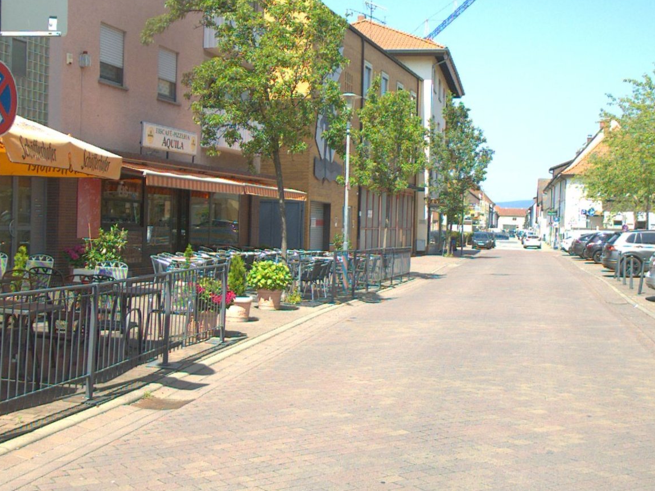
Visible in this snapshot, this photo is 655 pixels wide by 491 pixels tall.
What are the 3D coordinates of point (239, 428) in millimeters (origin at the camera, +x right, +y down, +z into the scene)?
(-719, 1414, 7479)

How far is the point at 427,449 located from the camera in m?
6.76

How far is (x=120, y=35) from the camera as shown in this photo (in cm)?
2298

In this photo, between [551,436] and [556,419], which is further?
[556,419]

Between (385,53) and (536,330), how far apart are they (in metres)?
34.2

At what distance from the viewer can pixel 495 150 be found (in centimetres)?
5391

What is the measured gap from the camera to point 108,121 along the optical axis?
22.4 metres

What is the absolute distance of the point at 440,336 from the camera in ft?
43.9

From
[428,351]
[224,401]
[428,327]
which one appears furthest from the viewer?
[428,327]

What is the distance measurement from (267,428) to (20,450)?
1904 millimetres

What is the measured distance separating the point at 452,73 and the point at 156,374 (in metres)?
54.4

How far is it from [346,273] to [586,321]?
7.43 meters

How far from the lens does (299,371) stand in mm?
10360

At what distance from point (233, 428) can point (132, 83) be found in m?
17.4

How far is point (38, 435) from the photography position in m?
7.03

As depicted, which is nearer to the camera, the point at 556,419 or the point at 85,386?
the point at 556,419

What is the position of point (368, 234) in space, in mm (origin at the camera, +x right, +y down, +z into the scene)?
(2004, -498, 45047)

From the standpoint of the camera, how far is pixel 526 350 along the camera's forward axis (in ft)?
40.0

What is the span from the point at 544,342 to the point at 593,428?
17.7 feet

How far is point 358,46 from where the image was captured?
140ft

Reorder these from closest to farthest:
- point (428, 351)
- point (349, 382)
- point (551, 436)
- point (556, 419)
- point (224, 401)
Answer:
1. point (551, 436)
2. point (556, 419)
3. point (224, 401)
4. point (349, 382)
5. point (428, 351)

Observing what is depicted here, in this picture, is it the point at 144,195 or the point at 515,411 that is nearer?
the point at 515,411

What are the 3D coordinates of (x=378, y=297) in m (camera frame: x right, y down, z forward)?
(1.17, 1.15, 21.23)
